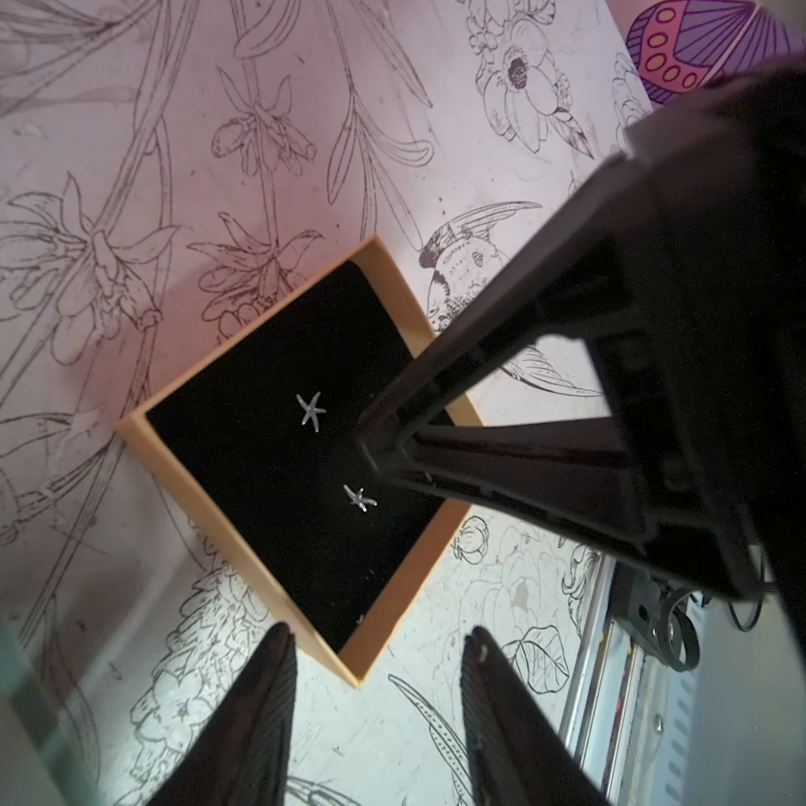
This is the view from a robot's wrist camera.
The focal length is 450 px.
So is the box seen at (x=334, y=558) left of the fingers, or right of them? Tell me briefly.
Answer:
With respect to the fingers, the box seen at (x=334, y=558) is located on the left.
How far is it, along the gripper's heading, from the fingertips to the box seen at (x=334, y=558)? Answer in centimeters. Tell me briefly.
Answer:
The approach depth from the fingertips to the box seen at (x=334, y=558) is about 4.1 cm.
